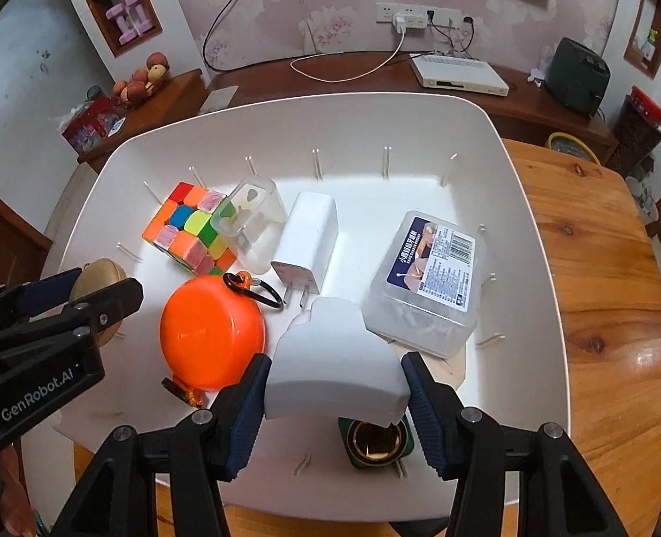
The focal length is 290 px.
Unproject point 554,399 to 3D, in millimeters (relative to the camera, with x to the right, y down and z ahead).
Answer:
(99, 57, 90)

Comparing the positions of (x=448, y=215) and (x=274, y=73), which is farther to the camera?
(x=274, y=73)

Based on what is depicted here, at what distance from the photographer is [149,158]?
21.9 cm

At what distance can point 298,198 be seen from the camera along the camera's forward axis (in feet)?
0.623

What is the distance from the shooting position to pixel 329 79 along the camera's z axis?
850mm

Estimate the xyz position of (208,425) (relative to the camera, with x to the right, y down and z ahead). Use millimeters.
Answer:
(-35, 43, 67)

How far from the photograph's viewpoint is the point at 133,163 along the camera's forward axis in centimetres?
21.4

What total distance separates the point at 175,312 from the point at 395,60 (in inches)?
45.69

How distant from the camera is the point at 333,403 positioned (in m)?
0.092

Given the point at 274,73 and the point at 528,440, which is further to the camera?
the point at 274,73

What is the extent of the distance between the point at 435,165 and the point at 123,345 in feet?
1.033

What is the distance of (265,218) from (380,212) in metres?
0.095

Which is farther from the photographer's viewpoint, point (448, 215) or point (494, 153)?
point (448, 215)

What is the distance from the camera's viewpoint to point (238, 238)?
0.567 ft

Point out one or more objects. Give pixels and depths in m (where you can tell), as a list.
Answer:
- varnished wooden desk (615, 281)
- large white plastic bin (535, 253): 0.118 m
- gold ring (375, 443)
- smooth white plastic block (333, 366): 0.098 m
- colourful puzzle cube (188, 230): 0.178 m
- shiny orange round case (211, 333): 0.155 m

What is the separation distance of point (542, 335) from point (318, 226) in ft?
0.464

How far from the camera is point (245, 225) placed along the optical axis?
17.1 centimetres

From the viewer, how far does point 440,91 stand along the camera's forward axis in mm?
766
